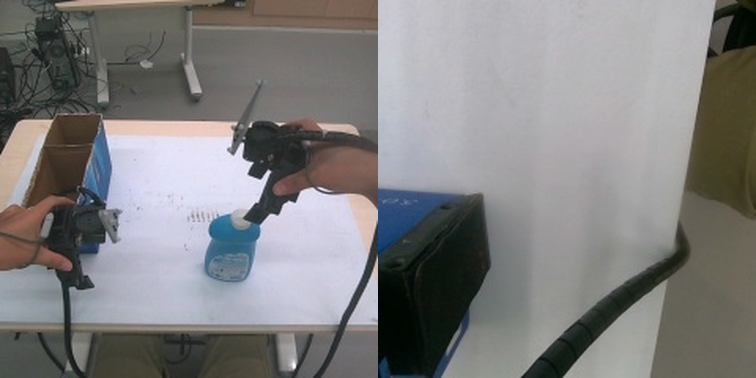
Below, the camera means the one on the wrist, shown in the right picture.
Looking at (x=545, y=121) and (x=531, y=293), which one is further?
(x=531, y=293)

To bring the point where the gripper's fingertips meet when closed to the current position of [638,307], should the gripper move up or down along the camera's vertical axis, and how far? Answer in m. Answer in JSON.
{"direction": "down", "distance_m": 0.077}

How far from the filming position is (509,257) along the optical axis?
0.233 meters

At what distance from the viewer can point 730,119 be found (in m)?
0.311

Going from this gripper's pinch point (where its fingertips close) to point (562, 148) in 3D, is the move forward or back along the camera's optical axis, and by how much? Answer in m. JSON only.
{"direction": "forward", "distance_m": 0.103}

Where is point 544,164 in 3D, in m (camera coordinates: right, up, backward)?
(-0.014, 0.015, -0.219)

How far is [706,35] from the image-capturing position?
0.197m

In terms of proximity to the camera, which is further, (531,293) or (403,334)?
(531,293)

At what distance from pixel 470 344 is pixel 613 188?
15.3 cm

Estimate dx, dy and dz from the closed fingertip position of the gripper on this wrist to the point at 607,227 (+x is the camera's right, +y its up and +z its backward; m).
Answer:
(0.009, -0.018, -0.112)

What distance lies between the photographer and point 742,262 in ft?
3.005

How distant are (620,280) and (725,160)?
17.4 centimetres

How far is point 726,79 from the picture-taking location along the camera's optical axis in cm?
32.3

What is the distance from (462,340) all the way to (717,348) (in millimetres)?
970

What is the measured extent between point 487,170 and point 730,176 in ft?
0.781

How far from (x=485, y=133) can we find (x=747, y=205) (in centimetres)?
28.3

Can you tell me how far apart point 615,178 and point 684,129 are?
0.053 m

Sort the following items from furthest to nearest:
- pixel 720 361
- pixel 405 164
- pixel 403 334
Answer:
pixel 720 361
pixel 405 164
pixel 403 334

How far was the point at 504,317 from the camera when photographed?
0.798ft

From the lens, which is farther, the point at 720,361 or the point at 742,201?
the point at 720,361

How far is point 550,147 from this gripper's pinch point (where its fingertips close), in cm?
11.2

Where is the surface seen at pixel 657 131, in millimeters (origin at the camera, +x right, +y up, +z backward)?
(57, 36, -210)

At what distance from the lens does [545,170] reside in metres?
0.219

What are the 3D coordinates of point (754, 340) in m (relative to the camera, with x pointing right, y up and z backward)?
(0.557, -0.450, -0.967)

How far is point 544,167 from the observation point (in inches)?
8.62

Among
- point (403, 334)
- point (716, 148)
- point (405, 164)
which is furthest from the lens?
point (716, 148)

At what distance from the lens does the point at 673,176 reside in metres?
0.215
